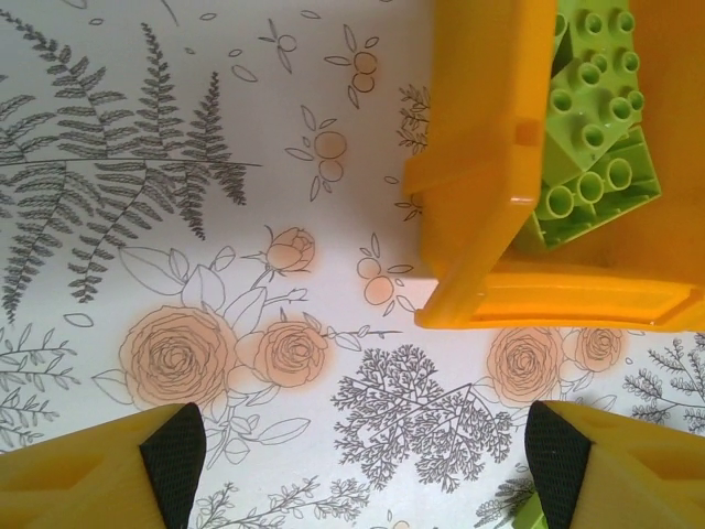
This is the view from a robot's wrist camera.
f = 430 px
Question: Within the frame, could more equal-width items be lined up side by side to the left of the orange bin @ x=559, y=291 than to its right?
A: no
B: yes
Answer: B

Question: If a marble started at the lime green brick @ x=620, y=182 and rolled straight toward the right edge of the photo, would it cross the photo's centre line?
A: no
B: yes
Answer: A

